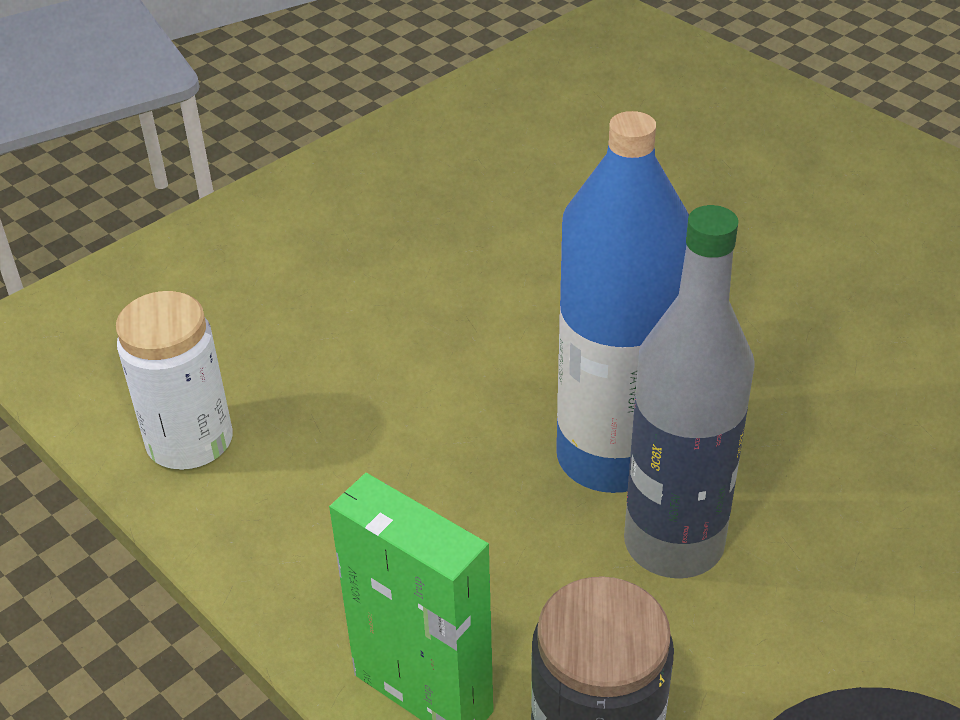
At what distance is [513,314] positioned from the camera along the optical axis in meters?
1.205

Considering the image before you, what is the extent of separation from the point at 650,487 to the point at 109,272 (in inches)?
23.43

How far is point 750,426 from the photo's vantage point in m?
1.097

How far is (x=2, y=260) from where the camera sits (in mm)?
2378

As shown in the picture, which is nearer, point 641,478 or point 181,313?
point 641,478

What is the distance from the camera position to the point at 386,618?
2.781 feet

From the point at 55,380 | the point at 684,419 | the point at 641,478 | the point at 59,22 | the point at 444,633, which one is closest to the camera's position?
the point at 444,633

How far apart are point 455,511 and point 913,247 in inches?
20.90

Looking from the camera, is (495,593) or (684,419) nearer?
(684,419)

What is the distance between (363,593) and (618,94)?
790 millimetres

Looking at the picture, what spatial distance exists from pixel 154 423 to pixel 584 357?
1.110ft

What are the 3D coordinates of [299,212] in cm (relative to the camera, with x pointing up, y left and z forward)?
(14.5, 17.8, 132.2)

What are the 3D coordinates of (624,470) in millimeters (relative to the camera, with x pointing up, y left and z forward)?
(-85, -111, 1031)

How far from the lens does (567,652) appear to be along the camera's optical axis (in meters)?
0.809

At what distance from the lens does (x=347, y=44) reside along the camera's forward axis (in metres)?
3.332

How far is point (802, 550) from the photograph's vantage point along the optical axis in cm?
100.3

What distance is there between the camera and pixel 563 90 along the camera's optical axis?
147.4 centimetres

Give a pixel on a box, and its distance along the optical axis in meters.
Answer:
(415, 602), 0.810 meters
